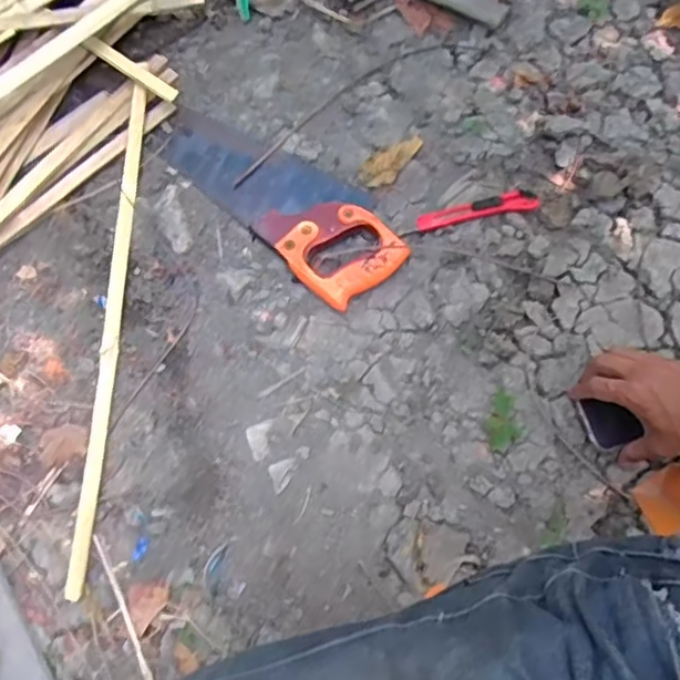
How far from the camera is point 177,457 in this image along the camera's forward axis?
0.72 meters

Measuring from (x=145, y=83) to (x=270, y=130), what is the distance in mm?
154

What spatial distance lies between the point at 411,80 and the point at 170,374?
18.31 inches

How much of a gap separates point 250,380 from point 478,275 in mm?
285

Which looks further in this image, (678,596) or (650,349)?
(650,349)

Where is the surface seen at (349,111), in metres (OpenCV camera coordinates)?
(0.012, -0.284, 0.829)

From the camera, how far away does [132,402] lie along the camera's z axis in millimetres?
737

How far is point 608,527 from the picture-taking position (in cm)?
69.5

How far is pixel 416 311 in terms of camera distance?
74.9 centimetres

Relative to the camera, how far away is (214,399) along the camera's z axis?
2.403ft

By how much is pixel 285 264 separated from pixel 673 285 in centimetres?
44.0

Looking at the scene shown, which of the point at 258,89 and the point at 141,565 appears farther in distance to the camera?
the point at 258,89

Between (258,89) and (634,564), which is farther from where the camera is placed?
(258,89)

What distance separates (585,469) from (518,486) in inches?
2.82

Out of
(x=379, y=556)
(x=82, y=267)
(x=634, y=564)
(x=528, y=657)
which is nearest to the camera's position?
(x=528, y=657)

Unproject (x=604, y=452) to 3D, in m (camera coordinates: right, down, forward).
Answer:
(0.275, 0.117, 0.693)

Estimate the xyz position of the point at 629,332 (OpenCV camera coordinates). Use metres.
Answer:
(0.316, -0.008, 0.729)

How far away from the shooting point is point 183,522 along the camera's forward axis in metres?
0.71

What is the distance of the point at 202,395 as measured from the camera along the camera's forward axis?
73.4cm

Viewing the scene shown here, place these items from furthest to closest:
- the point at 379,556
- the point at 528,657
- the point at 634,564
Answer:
the point at 379,556
the point at 634,564
the point at 528,657

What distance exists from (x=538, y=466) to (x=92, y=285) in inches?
21.27

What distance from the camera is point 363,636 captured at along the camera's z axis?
0.41 meters

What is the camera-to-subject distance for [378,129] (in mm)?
815
